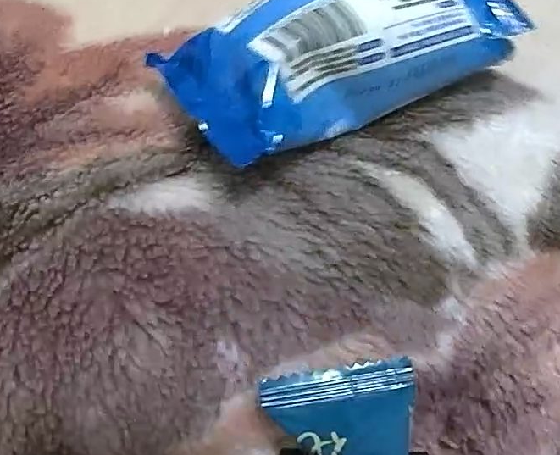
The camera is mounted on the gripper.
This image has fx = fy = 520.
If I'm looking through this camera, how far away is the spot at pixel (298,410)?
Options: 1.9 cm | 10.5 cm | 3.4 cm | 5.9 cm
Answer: 10.5 cm
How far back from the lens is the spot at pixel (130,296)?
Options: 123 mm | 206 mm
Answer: 123 mm
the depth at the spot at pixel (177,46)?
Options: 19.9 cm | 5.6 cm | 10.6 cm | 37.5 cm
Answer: 19.9 cm
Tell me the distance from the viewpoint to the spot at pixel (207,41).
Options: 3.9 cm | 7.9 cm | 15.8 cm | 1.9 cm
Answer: 15.8 cm
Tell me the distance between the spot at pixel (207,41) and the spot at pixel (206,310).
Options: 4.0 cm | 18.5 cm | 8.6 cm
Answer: 8.6 cm
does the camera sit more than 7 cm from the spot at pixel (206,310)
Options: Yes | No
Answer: Yes
